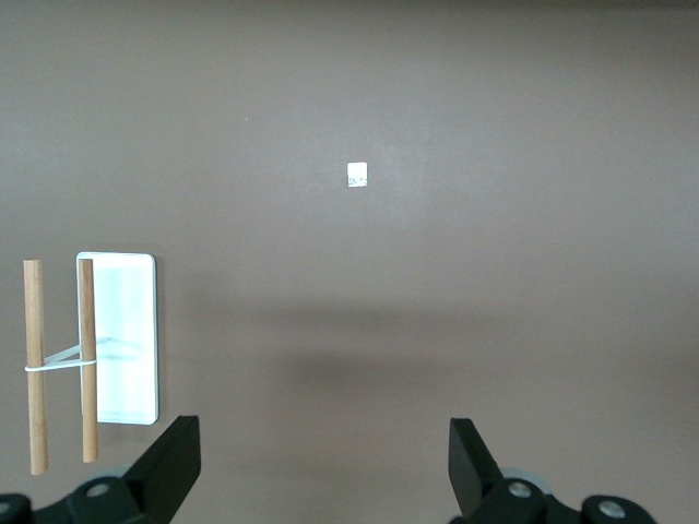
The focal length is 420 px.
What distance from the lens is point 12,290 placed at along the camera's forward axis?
1.932ft

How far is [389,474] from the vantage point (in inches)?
23.27

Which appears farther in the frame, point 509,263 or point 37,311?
point 509,263

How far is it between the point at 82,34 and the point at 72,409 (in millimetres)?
515

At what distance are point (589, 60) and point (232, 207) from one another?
49.3cm

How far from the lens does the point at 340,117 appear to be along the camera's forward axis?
0.546 meters

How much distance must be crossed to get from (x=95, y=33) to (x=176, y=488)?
628mm

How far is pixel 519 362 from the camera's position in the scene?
0.567 meters

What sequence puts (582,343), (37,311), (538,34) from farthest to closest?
(582,343) → (538,34) → (37,311)

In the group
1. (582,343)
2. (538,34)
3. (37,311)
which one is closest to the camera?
(37,311)

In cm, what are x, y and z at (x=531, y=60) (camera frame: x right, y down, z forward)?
(22.5, -26.0, 52.9)

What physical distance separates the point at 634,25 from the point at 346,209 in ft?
1.381

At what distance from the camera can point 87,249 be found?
1.898 ft

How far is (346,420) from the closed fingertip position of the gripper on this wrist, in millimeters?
448

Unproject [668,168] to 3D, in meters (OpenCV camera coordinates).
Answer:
(0.402, -0.125, 0.534)

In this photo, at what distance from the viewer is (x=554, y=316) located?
0.559 metres

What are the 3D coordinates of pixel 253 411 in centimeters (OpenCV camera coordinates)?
(-13.9, 20.2, 59.1)

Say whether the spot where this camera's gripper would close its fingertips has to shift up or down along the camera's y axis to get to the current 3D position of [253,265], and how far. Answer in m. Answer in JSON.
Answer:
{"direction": "up", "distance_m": 0.063}

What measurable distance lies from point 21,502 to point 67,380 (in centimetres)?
60.9

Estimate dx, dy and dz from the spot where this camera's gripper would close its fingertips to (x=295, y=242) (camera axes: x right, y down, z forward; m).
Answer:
(-0.066, -0.094, 0.401)

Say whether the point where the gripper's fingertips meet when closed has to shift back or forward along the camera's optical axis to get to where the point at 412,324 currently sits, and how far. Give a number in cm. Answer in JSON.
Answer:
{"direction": "forward", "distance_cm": 40.4}

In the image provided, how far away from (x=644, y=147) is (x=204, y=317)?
2.025 feet

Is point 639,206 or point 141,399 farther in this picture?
point 141,399

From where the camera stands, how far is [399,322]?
569 mm

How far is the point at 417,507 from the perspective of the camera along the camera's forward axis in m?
0.594

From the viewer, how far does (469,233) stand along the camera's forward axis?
55.3 cm

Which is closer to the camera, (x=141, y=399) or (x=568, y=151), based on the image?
(x=568, y=151)
